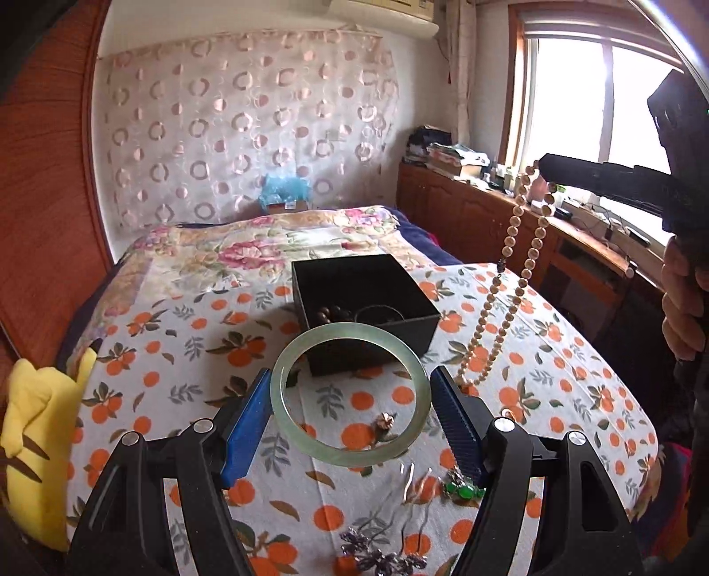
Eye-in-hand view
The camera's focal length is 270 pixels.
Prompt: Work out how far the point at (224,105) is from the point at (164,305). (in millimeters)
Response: ~1821 millimeters

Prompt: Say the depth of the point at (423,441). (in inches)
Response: ~8.0 inches

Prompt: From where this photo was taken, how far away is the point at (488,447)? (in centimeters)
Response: ~6.6 centimeters

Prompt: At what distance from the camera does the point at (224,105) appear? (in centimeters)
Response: ~135.5 centimeters

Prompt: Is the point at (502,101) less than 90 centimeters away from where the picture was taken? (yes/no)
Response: no

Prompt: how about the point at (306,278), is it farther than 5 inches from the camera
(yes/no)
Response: yes

